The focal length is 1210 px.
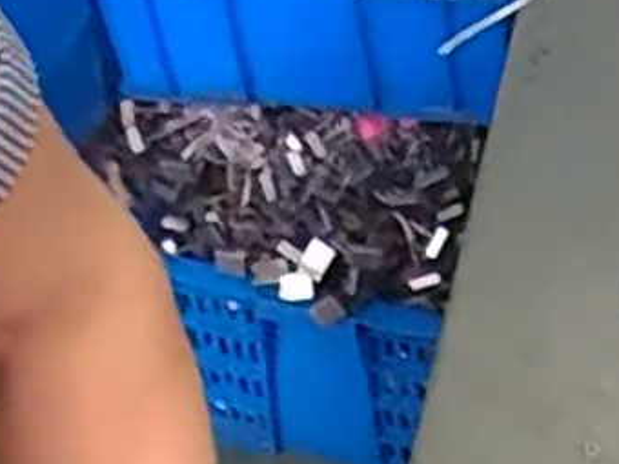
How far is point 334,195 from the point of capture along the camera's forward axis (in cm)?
123.0

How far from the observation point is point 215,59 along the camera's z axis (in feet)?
3.918

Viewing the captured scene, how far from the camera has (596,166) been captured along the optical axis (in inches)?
31.00

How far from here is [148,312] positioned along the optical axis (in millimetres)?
450

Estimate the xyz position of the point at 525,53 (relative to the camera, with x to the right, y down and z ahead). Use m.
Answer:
(0.157, -0.131, 0.870)

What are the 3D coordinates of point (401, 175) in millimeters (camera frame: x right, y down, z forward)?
(92, -57, 1214)

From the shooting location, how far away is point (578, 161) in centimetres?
79.3

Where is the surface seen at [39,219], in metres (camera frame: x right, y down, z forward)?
(-0.089, -0.005, 0.432)

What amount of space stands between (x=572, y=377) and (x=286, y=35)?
579 millimetres

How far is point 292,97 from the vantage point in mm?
1219

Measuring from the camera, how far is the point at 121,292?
444mm

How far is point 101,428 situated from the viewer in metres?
0.433

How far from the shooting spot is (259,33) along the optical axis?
1162 millimetres

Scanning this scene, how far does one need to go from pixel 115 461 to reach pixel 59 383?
0.033 meters

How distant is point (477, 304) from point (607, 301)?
0.254 ft
